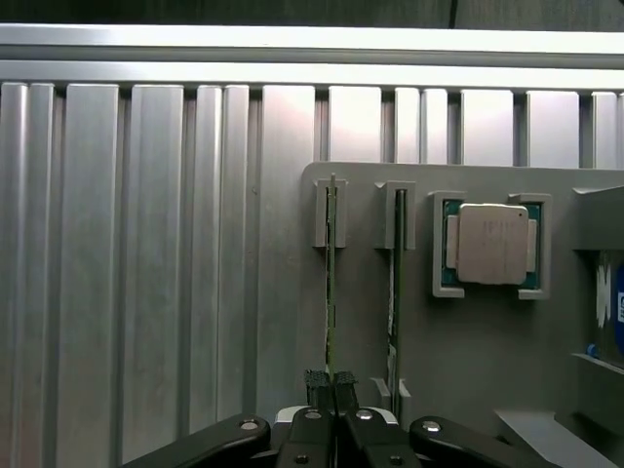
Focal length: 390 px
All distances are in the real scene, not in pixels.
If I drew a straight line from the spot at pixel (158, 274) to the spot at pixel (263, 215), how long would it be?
About 7cm.
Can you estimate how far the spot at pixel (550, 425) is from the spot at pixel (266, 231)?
About 19cm.
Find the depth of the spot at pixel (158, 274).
About 23cm.
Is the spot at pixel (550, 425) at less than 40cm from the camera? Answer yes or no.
Yes.
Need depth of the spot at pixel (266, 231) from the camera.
About 23cm.
